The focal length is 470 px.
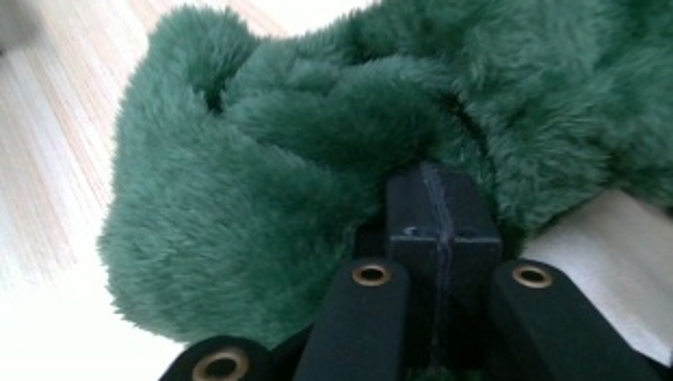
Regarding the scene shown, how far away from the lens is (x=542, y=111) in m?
0.08

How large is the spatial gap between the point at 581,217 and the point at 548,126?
0.04 metres

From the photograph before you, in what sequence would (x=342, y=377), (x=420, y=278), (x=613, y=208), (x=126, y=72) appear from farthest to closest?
(x=126, y=72), (x=613, y=208), (x=420, y=278), (x=342, y=377)

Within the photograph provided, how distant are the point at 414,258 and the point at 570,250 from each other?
56mm

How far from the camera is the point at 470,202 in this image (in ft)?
0.27

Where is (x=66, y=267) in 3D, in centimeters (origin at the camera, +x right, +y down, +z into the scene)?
(-7.3, 2.1, 13.6)

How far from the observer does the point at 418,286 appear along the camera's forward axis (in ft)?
0.25

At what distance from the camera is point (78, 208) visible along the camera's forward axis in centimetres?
14.3

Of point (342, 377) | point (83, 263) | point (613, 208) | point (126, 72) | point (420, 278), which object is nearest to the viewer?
point (342, 377)

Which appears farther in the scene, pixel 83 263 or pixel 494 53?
pixel 83 263

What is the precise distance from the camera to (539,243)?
0.326 ft

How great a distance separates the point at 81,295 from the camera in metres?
0.13

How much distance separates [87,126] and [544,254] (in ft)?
0.46

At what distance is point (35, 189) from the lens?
0.489 ft

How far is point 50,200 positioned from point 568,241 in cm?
14.5

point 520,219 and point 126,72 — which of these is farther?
point 126,72

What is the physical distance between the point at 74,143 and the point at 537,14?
0.14m

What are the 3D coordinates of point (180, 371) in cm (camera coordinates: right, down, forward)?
(-1.8, 2.1, 5.7)

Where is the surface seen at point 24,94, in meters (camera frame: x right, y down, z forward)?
(-0.105, -0.033, 0.166)

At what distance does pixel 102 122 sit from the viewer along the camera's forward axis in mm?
155

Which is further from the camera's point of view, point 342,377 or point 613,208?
point 613,208

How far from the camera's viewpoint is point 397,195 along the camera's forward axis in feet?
0.28
